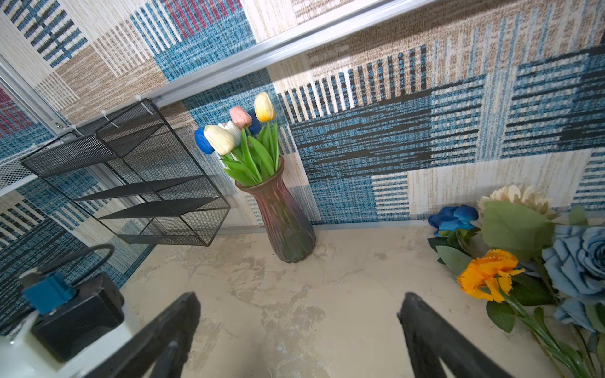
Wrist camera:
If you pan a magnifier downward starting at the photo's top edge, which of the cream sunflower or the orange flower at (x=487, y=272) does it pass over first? the cream sunflower
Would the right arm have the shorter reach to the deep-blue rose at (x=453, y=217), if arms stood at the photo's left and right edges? yes
